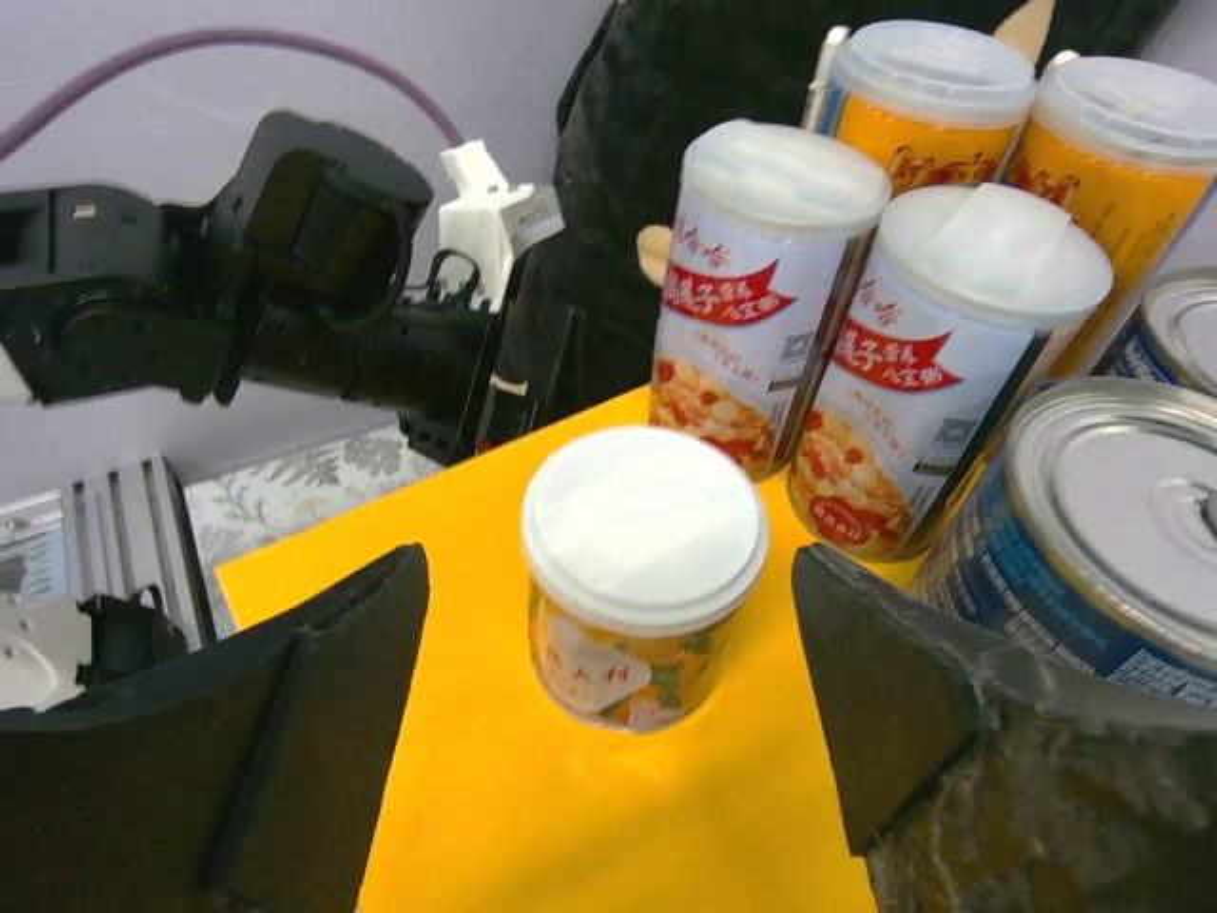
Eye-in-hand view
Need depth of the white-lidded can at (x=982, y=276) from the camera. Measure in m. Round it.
0.20
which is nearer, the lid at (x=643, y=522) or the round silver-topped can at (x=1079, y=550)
round silver-topped can
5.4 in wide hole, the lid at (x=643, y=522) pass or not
Yes.
